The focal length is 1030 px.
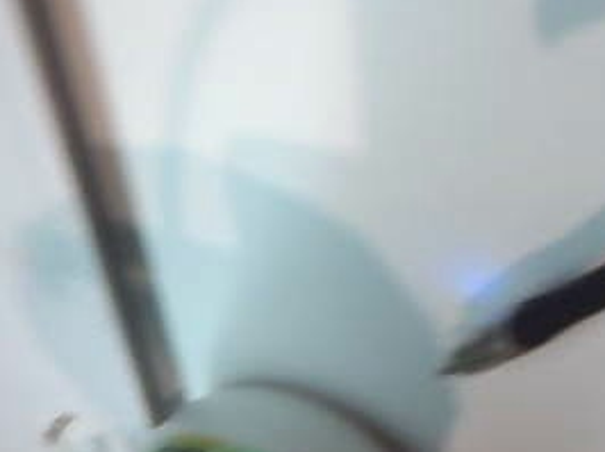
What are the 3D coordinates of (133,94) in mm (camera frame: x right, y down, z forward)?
(-28, -21, 175)

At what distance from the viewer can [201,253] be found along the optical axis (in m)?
0.197

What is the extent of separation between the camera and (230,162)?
17.5 cm

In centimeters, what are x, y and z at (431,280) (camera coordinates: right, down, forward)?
(2.1, 0.9, 17.1)

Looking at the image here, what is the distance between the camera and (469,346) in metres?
0.178

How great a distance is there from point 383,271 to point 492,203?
2.9 centimetres

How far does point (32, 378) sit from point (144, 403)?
0.034 metres

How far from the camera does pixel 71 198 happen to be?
7.62 inches

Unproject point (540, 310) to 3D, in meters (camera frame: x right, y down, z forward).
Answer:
(0.035, 0.012, 0.150)

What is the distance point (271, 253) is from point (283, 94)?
3.8cm

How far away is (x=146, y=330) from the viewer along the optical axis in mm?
225

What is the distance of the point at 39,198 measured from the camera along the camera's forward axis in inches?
7.83

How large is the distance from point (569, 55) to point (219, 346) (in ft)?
0.365

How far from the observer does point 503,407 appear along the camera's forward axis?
7.32 inches

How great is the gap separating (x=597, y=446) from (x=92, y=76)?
0.356 feet

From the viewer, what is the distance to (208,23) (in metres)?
0.156

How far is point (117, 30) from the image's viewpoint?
0.545 feet

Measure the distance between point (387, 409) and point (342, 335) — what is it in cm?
2.2

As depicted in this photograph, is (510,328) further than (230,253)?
No

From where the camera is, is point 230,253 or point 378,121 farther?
point 230,253
